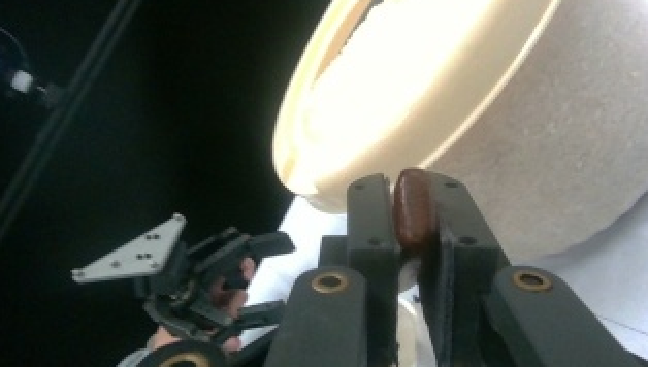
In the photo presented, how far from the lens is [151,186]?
1.167 m

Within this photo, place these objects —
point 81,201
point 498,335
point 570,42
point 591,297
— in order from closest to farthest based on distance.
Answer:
1. point 498,335
2. point 570,42
3. point 591,297
4. point 81,201

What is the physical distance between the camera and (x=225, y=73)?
3.971 ft

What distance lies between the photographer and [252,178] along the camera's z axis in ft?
4.128

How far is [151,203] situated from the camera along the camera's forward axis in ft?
3.837

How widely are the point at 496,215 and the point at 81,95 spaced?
1.125 meters

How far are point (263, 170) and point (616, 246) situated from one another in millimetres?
1100

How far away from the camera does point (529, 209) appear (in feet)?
0.622

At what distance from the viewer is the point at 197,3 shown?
1.173 meters

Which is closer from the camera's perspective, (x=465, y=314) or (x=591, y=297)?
(x=465, y=314)

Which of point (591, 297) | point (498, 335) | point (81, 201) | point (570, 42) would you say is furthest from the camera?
point (81, 201)

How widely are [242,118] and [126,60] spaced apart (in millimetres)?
305

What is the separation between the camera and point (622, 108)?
0.561 feet

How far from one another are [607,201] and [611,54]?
0.066m

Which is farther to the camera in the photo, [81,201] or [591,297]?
[81,201]

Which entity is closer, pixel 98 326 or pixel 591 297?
pixel 591 297

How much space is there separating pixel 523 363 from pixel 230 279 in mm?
415

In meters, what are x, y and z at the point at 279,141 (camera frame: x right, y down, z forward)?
(-0.024, -0.024, 0.258)

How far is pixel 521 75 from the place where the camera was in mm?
152

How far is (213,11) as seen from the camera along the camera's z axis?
3.896ft

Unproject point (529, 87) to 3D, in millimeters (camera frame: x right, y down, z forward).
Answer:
(74, -34, 155)

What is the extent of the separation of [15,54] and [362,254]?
1219 millimetres

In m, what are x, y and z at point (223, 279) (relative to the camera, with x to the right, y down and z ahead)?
(-0.096, 0.094, 0.445)
